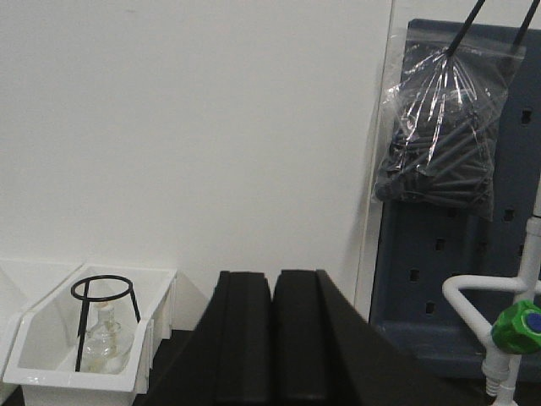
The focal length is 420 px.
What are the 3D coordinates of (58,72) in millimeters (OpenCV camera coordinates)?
(-330, -183, 660)

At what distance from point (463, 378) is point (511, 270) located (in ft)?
0.639

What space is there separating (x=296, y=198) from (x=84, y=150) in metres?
0.355

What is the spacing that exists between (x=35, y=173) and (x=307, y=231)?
1.497 ft

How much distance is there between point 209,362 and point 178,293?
27.08 inches

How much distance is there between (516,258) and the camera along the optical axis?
27.33 inches

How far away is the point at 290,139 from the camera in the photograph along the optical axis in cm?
68.5

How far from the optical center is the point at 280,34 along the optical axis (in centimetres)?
65.6

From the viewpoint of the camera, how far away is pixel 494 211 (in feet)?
2.227

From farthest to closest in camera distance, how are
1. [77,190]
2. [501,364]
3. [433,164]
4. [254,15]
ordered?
[77,190] → [254,15] → [433,164] → [501,364]

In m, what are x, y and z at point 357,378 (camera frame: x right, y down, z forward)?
(0.014, 0.031, 0.069)

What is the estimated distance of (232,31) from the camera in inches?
25.74

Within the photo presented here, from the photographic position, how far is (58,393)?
0.518 m

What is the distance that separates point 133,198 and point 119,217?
1.66 inches

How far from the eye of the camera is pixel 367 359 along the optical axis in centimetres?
7.5

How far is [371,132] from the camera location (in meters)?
0.686

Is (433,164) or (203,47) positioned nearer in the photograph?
(433,164)

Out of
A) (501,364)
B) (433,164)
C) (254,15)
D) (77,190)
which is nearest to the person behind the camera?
(501,364)

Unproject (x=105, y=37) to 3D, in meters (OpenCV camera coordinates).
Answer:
(-0.254, -0.234, 0.651)

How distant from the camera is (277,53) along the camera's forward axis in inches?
26.02

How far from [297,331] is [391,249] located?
0.632 meters

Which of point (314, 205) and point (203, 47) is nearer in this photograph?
point (203, 47)
